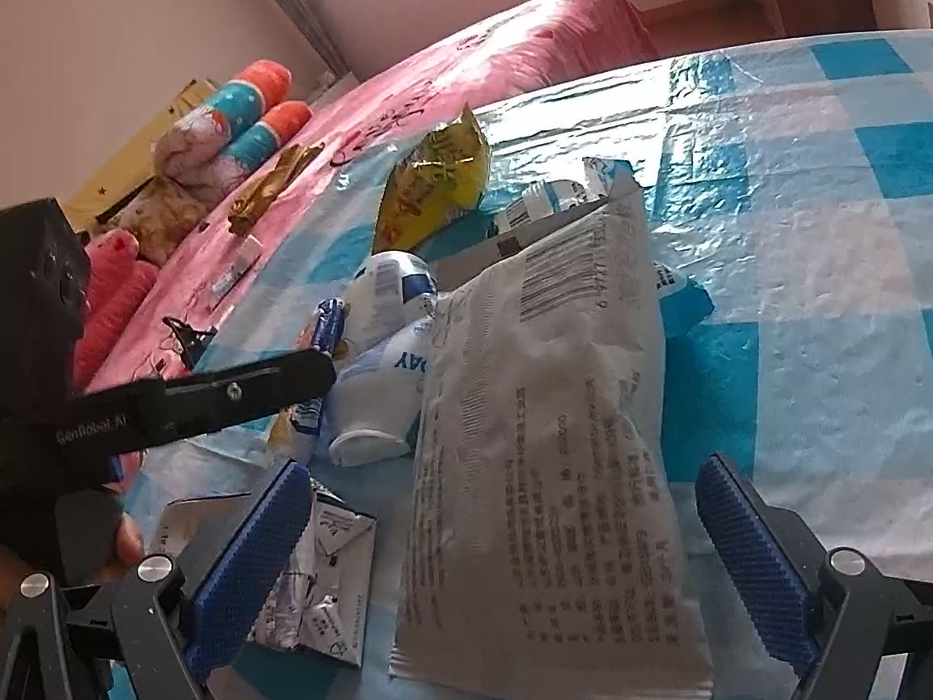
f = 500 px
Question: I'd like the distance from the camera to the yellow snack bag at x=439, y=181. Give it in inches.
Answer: I'd say 9.8 in.

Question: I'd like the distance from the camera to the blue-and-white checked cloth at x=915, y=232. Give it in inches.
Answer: I'd say 5.2 in.

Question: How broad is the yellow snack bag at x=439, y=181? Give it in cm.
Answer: 4.5 cm or so.

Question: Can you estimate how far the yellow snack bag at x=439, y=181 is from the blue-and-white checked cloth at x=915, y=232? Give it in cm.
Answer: About 22.0 cm, straight-line.

